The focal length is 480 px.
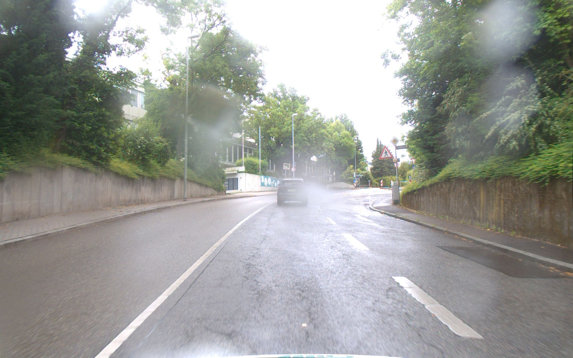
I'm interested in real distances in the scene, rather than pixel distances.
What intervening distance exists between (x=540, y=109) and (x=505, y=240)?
3.18 m

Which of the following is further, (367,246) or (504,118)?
(504,118)

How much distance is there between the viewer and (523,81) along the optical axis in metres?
11.9

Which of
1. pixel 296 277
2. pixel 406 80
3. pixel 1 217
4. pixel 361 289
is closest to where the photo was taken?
pixel 361 289

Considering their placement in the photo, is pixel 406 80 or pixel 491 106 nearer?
pixel 491 106

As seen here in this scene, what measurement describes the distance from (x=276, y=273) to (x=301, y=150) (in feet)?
205

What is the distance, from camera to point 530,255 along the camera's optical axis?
984 cm

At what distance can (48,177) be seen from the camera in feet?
55.2

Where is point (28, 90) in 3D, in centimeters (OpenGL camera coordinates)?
(-795, 248, -1458)

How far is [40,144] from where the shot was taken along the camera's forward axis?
53.5 feet

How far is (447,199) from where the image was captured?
18.5 m

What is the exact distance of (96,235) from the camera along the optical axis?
12.7 m

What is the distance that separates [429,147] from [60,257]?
1627cm

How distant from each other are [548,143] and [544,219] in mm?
2066

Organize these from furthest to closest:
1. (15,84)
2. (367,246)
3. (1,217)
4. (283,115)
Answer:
(283,115) > (15,84) > (1,217) > (367,246)

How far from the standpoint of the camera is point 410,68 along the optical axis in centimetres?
2158

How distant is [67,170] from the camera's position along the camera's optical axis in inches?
718

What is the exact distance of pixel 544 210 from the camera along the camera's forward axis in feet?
38.3

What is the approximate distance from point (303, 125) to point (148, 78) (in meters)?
28.7

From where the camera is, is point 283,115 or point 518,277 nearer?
point 518,277

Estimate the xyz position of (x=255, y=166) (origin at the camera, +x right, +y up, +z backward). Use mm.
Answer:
(-4900, 1262, -65569)

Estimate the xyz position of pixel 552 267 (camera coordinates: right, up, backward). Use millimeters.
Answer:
(4796, -1607, -8850)

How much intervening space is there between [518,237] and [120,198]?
18361 millimetres
